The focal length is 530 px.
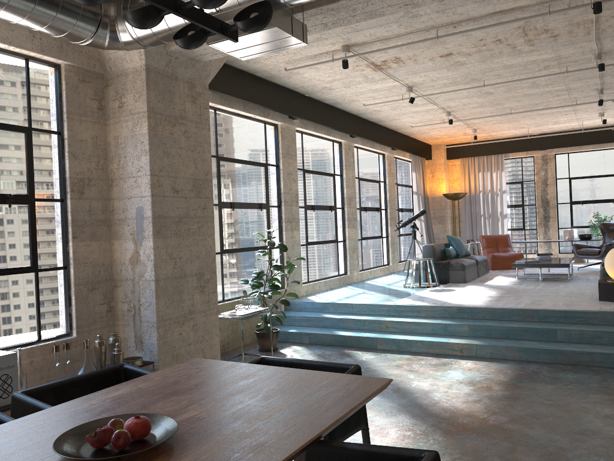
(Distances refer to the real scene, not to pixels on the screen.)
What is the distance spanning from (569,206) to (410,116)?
18.3 ft

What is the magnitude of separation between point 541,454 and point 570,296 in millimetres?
4221

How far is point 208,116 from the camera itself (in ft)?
19.1

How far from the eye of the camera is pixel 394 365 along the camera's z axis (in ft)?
19.0

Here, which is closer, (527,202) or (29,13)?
(29,13)

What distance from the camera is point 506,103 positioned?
31.9 feet

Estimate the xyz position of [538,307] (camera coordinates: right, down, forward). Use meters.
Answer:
(2.78, 0.93, 6.40)

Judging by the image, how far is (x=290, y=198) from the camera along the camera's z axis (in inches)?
328

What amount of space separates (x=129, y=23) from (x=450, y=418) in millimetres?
3528

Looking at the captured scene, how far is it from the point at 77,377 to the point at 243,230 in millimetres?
4414

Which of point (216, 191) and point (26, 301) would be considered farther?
point (216, 191)

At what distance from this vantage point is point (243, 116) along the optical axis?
7421 mm

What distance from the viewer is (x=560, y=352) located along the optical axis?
5547 millimetres

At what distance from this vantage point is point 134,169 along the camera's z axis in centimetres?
514

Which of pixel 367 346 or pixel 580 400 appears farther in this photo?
pixel 367 346

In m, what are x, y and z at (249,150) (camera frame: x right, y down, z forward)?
(-0.82, -1.13, 7.55)

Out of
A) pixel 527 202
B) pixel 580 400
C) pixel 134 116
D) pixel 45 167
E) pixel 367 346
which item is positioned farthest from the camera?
pixel 527 202

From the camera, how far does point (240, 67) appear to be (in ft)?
22.7

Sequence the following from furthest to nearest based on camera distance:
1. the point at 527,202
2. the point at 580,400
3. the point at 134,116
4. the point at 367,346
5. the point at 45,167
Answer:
the point at 527,202, the point at 367,346, the point at 134,116, the point at 45,167, the point at 580,400

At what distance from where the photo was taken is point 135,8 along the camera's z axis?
4370mm

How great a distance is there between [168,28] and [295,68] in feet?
8.70

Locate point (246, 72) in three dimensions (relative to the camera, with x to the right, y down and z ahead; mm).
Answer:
(-802, -2095, 7079)

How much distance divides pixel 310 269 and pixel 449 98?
377 cm
